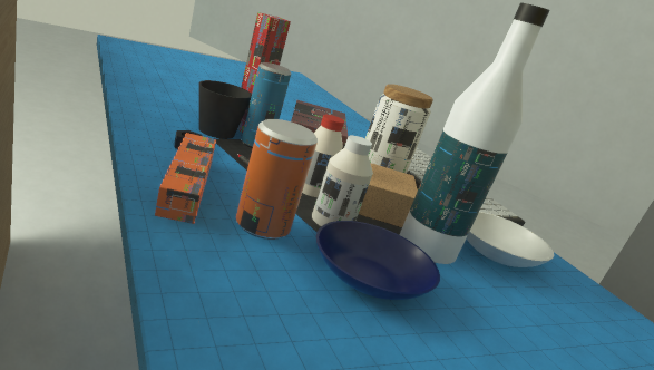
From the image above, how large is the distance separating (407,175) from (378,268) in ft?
0.744

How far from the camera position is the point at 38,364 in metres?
1.051

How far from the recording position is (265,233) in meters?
0.528

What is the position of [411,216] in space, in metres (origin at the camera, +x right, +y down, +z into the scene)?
(0.105, 0.040, 0.617)

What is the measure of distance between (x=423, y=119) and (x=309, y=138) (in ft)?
1.000

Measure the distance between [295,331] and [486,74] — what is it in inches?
13.77

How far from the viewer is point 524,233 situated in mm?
721

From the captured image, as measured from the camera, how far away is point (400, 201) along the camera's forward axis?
0.660m

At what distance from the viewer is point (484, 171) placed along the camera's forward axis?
0.564m

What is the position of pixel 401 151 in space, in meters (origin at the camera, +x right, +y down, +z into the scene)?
(0.114, -0.052, 0.764)

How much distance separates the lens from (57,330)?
1157mm

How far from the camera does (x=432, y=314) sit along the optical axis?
19.72 inches

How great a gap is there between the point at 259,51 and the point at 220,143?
0.168 m

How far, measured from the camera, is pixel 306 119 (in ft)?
2.607

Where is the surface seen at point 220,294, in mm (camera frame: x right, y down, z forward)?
(-96, 98, 422)

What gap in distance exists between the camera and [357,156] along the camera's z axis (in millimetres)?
578
